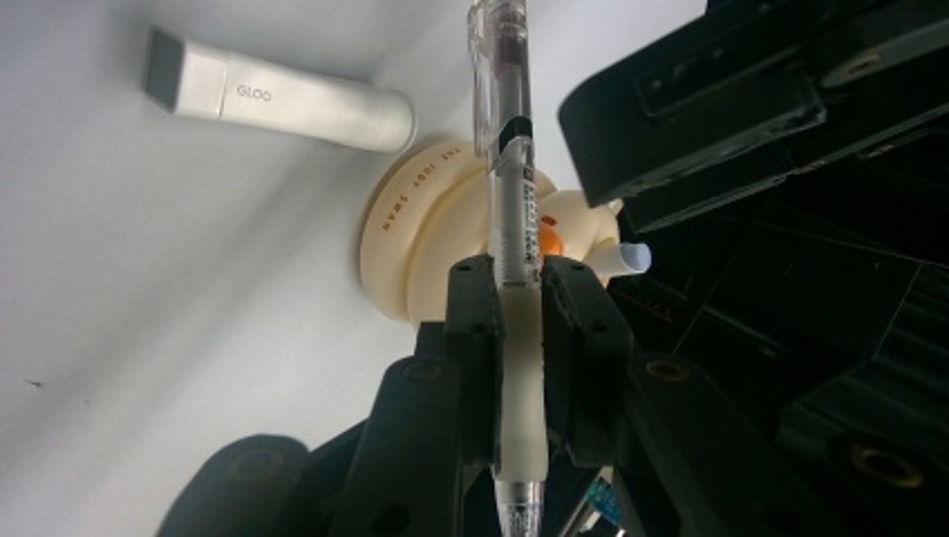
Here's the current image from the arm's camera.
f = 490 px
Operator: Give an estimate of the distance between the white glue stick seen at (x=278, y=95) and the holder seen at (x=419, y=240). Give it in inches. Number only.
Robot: 3.3
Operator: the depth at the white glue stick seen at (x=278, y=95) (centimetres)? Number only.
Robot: 14.6
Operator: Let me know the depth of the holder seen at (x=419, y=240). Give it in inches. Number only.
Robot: 8.3
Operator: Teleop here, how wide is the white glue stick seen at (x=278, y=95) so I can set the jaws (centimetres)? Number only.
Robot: 1.9
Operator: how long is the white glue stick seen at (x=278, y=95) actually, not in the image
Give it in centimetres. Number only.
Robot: 8.9
